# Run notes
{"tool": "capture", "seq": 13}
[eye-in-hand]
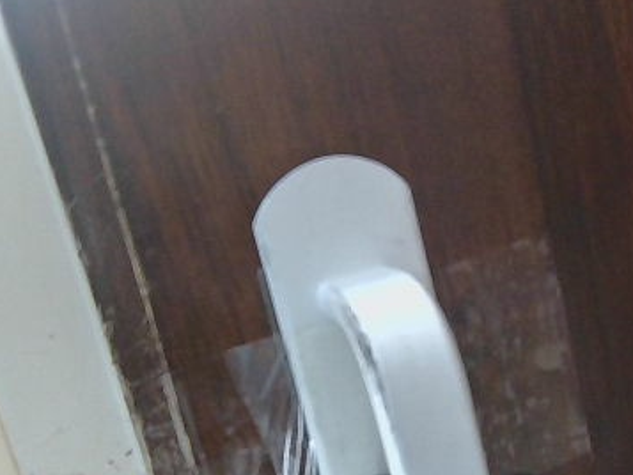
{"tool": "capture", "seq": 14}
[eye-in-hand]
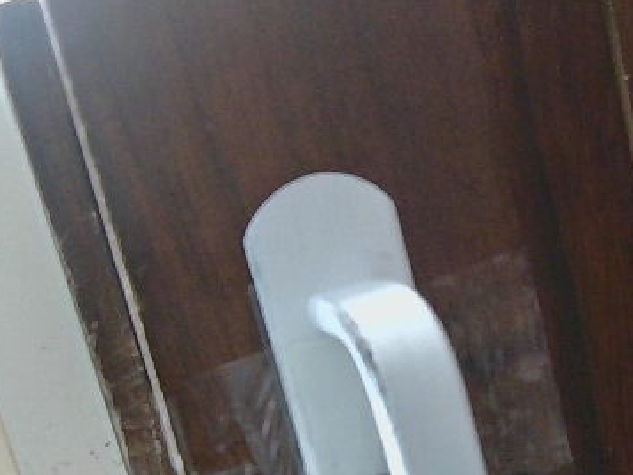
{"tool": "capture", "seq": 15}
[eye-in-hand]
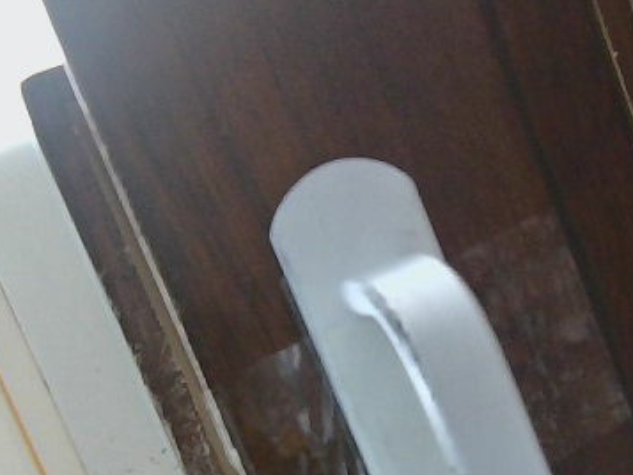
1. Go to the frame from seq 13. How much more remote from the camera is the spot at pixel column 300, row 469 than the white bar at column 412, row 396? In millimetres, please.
around 74 millimeters
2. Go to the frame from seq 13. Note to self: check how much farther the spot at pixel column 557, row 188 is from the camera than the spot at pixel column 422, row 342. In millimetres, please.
around 77 millimeters
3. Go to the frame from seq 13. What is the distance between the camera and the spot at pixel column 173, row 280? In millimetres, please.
around 208 millimeters
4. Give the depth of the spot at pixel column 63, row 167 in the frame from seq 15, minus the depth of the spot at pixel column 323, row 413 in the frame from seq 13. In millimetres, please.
109 millimeters
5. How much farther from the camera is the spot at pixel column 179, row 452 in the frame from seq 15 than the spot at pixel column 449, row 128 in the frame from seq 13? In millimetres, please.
62 millimeters
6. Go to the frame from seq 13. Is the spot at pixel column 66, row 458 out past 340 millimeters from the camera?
no
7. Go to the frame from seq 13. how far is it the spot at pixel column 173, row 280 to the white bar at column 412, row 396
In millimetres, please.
around 89 millimeters
